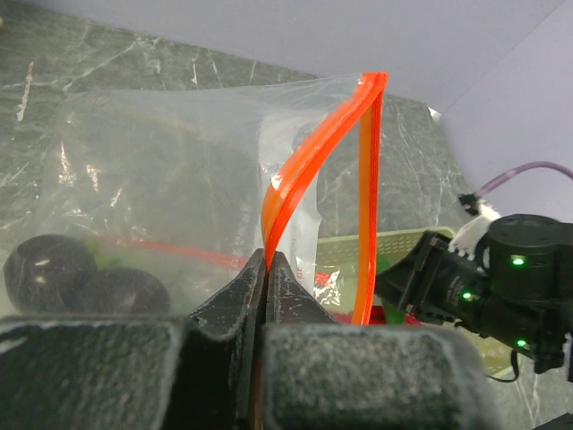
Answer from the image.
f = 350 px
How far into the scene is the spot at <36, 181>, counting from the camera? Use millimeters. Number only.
391

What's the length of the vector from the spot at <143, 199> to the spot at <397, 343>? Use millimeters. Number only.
384

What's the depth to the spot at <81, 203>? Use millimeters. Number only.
373

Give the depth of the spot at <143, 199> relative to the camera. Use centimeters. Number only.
37.9

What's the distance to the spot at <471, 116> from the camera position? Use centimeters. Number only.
84.3

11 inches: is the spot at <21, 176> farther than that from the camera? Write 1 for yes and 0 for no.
1

